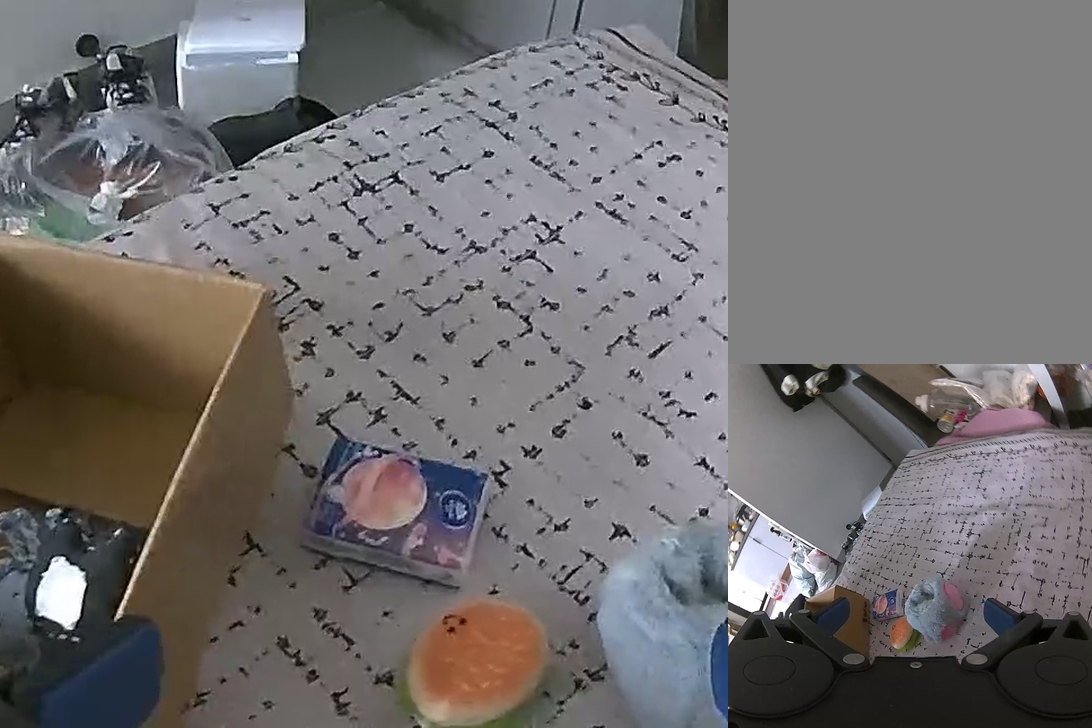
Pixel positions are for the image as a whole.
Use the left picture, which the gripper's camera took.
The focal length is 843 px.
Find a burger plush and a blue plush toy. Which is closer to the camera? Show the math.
Burger plush: pixel (478, 672), depth ≈ 30.3 cm
Blue plush toy: pixel (688, 630), depth ≈ 27.1 cm
Comparison: 27.1 < 30.3
Closer: blue plush toy
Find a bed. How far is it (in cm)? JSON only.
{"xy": [677, 258], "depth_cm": 48.8}
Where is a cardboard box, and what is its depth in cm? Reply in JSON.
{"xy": [180, 483], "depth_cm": 26.4}
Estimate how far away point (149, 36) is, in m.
1.30
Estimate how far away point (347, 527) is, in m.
0.35
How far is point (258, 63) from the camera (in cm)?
120.0
